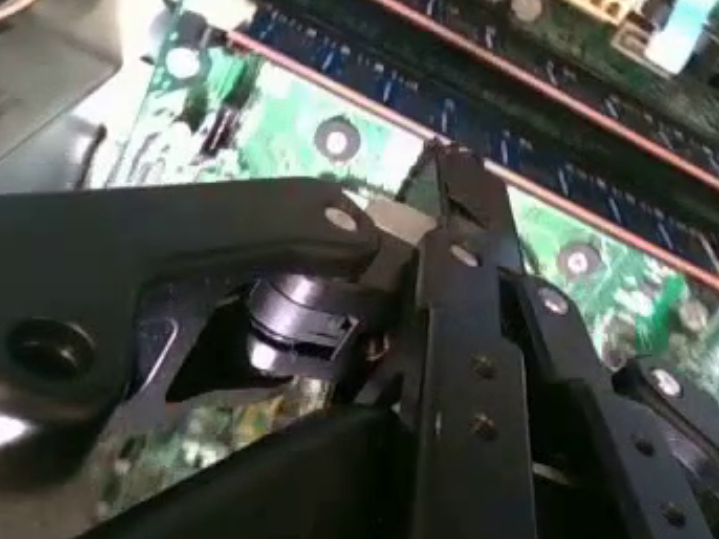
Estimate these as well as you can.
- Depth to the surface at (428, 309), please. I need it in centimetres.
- Roughly 10.2 centimetres
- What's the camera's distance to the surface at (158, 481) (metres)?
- Roughly 0.288 metres
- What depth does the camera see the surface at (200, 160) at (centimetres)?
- Roughly 22.7 centimetres
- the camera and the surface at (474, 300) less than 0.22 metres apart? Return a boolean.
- True
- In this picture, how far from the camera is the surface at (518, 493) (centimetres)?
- Roughly 7.5 centimetres
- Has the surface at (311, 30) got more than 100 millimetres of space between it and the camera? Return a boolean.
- True
